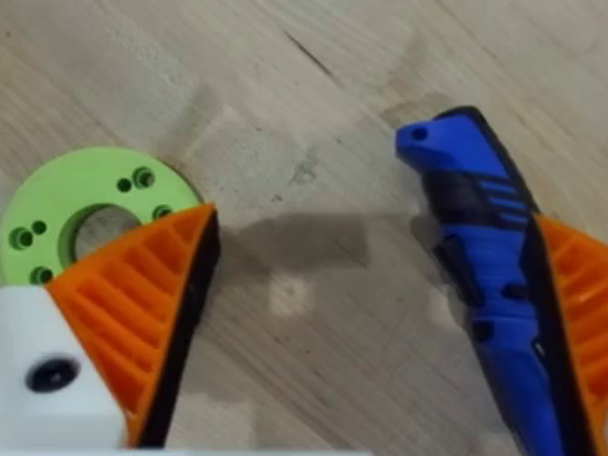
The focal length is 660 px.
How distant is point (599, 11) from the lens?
0.330 metres

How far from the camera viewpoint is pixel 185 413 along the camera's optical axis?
0.322 meters

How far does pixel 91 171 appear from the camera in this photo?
312 millimetres

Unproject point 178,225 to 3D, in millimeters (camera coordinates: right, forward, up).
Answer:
(-28, 151, 1)

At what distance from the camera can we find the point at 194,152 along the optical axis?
32.6cm

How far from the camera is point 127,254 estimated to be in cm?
13.3

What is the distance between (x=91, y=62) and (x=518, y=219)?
8.37 inches

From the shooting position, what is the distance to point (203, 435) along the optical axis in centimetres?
32.2

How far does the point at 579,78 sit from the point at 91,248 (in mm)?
257

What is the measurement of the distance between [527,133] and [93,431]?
0.288 meters

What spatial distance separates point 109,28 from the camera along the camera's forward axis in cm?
32.3

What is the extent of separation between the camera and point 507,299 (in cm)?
28.5

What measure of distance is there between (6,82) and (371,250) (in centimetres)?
19.0

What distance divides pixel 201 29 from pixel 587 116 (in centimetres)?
20.0

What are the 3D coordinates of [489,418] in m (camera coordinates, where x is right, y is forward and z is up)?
(0.091, 0.323, -0.094)

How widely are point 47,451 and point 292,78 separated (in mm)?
265

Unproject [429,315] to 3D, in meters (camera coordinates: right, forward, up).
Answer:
(0.062, 0.324, -0.043)

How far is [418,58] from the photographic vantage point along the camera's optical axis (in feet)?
1.079
